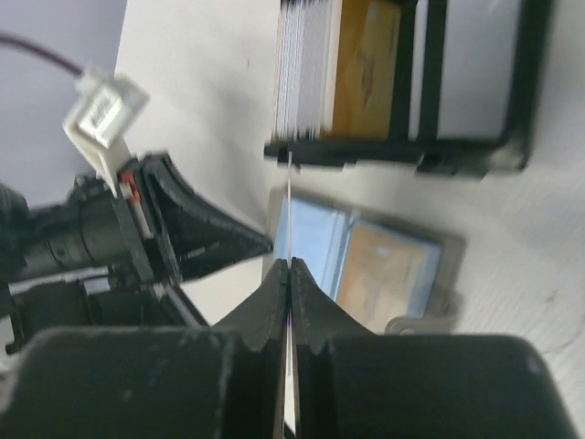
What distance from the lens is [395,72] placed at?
226mm

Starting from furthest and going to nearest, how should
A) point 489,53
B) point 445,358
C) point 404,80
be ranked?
point 404,80
point 489,53
point 445,358

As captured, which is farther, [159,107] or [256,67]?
[159,107]

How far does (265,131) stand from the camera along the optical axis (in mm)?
339

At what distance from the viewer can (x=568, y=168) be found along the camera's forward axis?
19.4 cm

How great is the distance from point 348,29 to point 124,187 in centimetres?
18.2

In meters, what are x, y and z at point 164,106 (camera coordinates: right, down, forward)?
(-0.157, -0.143, 0.448)

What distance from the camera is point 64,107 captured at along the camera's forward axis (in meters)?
0.587

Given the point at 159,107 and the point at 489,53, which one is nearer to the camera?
the point at 489,53

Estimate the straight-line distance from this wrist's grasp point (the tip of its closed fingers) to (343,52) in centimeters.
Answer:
12.8

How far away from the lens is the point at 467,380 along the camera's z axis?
1.25 inches

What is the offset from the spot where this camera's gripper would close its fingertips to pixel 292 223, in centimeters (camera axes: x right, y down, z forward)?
(0.3, -1.6, 17.1)

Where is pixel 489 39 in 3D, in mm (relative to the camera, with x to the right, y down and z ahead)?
(112, -103, 204)

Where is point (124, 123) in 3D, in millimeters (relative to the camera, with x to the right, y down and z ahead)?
(-114, -68, 248)

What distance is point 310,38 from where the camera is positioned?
0.213m

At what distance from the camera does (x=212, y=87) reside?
0.386m

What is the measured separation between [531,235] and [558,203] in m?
0.022

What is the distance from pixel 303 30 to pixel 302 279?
16.6 centimetres

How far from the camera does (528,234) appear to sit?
0.669 ft

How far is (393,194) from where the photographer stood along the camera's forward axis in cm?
26.0

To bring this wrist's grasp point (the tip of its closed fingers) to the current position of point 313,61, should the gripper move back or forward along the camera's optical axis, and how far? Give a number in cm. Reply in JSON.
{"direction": "forward", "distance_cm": 6.3}

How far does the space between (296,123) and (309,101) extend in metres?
0.015

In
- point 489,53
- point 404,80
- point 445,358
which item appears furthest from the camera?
point 404,80

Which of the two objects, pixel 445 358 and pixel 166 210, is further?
pixel 166 210

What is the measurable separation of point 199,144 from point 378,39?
248mm

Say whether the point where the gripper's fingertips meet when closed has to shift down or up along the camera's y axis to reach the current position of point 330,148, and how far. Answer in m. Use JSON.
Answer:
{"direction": "up", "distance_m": 0.060}

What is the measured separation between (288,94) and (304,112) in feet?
0.060
